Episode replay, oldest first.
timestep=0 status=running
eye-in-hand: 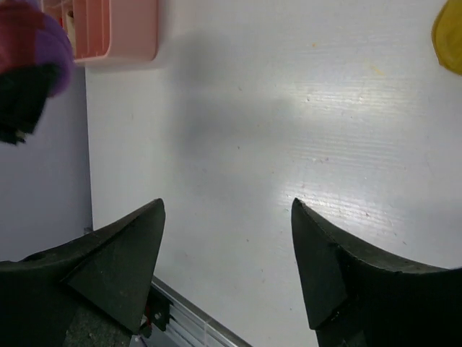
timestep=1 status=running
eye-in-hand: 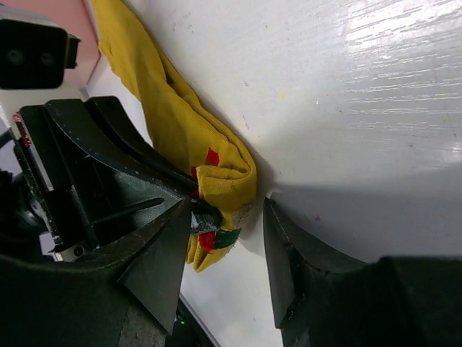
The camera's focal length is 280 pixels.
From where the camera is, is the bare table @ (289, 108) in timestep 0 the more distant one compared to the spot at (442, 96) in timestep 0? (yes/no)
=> Yes.
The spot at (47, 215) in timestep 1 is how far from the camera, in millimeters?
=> 170
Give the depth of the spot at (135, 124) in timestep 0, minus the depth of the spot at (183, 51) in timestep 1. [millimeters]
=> 391
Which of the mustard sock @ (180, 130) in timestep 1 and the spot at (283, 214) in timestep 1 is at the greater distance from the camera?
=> mustard sock @ (180, 130) in timestep 1
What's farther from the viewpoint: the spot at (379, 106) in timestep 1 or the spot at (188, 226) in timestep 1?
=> spot at (188, 226) in timestep 1
